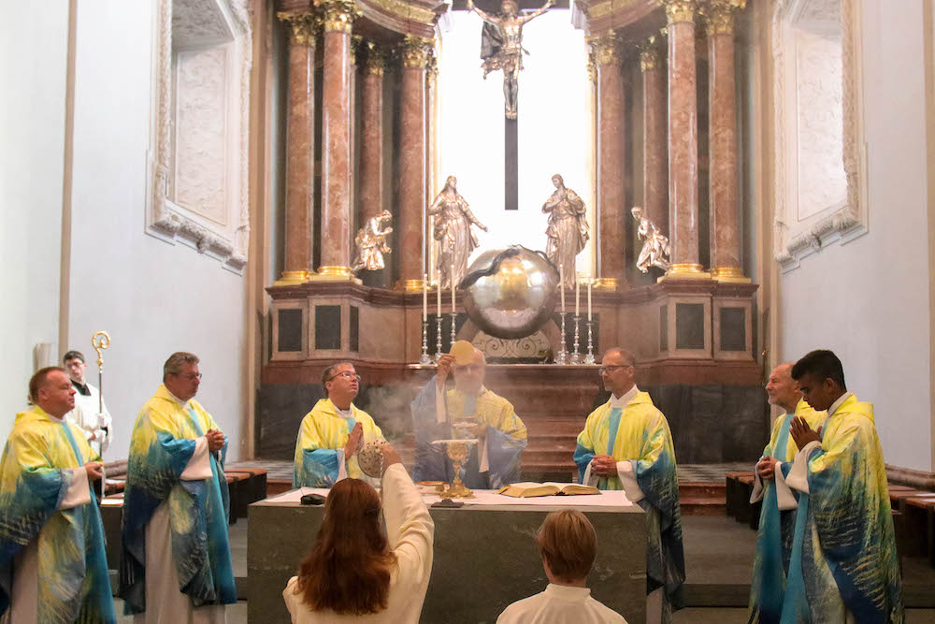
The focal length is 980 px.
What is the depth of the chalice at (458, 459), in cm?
487.3
